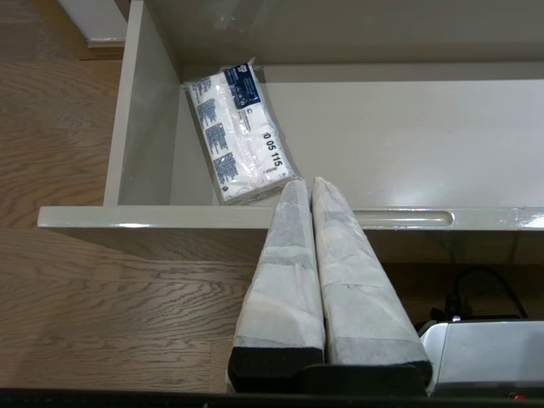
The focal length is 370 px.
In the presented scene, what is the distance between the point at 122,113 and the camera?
397 millimetres

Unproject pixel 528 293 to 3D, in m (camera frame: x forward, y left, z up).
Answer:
(0.821, -0.580, -0.201)

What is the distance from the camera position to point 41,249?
94.5 centimetres

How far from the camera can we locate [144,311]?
879 mm

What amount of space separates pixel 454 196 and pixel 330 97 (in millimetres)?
227

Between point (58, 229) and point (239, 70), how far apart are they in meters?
0.331

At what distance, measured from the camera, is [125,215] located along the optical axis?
1.024 feet

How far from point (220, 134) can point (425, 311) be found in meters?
0.620

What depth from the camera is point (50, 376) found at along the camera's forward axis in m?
0.865

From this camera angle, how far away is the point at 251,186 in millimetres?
490

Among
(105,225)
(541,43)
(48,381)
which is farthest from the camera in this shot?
(48,381)

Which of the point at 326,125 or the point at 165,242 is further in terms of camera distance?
the point at 326,125

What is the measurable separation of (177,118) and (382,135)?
0.304 meters

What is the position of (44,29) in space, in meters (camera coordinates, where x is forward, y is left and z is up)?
(1.149, 0.691, 0.533)

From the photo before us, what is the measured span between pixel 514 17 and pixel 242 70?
1.166 ft

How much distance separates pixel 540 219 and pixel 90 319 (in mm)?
917

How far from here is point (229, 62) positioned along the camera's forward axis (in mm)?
573

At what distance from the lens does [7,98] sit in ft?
3.564

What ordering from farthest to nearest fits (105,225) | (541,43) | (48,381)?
1. (48,381)
2. (541,43)
3. (105,225)

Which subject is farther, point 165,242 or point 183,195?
point 183,195

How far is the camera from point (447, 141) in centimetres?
52.7

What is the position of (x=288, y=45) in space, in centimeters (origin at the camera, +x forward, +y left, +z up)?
(53.1, -2.5, 22.5)

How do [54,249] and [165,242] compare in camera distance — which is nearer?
[165,242]
